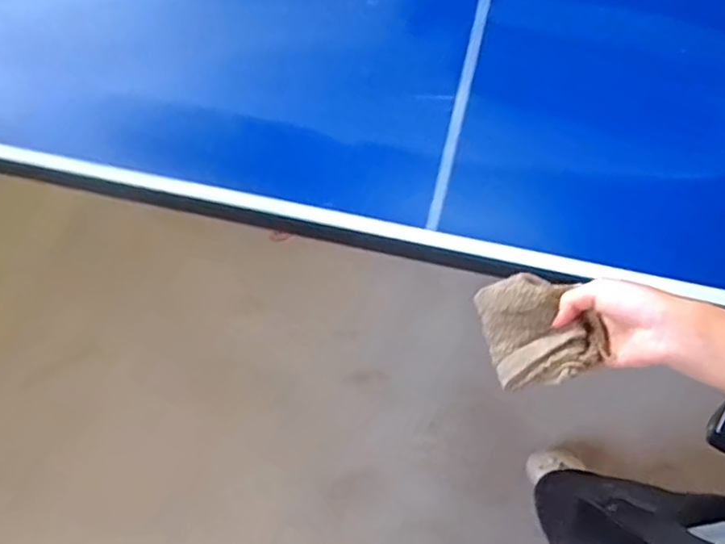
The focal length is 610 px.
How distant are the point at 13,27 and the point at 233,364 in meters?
0.933

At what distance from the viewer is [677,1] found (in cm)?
101.4

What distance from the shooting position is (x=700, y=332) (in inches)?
16.51

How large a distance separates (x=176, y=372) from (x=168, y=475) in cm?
25.7

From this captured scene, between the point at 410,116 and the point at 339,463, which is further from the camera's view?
the point at 339,463

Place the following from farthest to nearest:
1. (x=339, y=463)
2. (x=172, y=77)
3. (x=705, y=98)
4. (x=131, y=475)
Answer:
1. (x=131, y=475)
2. (x=339, y=463)
3. (x=172, y=77)
4. (x=705, y=98)

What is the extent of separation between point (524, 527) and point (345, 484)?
0.395 metres

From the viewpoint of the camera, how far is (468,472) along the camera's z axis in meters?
1.350

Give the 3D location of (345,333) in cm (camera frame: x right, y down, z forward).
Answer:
(-4.2, 15.4, 152.4)

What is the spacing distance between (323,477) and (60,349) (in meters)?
0.774

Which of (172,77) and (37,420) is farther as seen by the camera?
(37,420)

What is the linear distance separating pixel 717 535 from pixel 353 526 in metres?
0.984

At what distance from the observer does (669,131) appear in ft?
2.451

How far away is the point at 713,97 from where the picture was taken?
76.0cm

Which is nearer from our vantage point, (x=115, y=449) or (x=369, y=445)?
(x=369, y=445)

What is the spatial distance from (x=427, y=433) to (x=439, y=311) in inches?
11.46

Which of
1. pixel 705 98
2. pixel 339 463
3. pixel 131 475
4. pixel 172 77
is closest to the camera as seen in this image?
pixel 705 98

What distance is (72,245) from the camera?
1624mm

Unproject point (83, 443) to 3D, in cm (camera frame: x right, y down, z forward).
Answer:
(-68.7, 42.2, 151.4)

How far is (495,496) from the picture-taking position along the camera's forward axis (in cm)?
133.1

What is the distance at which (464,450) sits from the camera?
1.373 m

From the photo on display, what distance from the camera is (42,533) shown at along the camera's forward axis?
4.586ft

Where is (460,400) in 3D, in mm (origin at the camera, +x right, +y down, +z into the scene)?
(227, 299, 1415)
